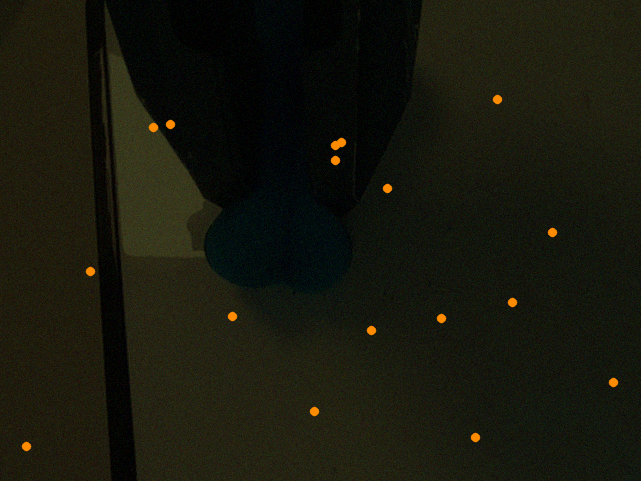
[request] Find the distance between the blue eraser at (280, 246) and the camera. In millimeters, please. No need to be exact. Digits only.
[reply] 114
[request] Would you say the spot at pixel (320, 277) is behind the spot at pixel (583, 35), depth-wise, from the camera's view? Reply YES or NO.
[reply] NO.
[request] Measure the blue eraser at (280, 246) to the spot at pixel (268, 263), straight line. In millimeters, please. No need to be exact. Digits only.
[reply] 4
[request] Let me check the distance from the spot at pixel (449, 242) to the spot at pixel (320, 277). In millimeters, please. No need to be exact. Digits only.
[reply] 34
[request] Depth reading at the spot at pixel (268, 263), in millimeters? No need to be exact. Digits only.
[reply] 114
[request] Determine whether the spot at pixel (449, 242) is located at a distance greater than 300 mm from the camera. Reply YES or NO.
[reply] NO.
